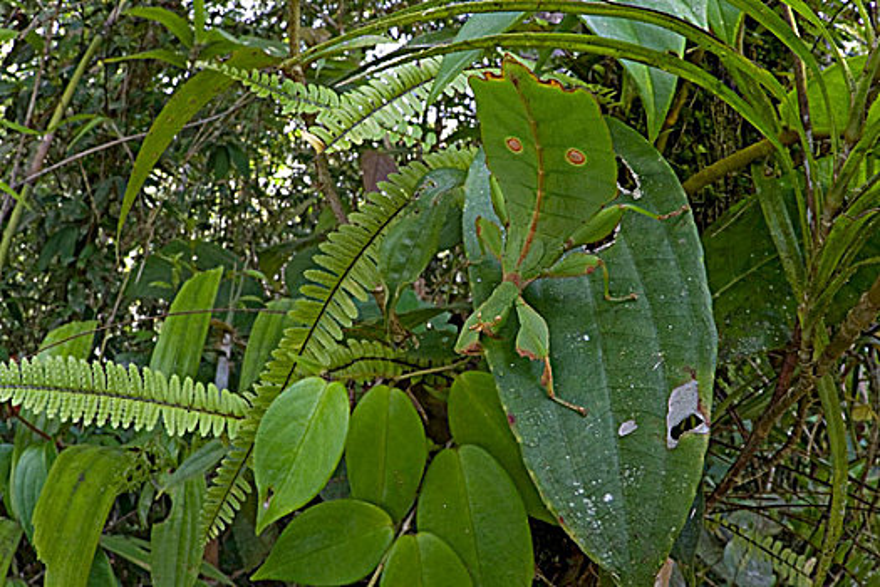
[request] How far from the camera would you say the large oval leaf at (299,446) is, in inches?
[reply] 14.8 inches
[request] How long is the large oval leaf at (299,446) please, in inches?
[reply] 2.2 inches
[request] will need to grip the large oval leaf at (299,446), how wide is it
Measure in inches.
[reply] 1.1 inches
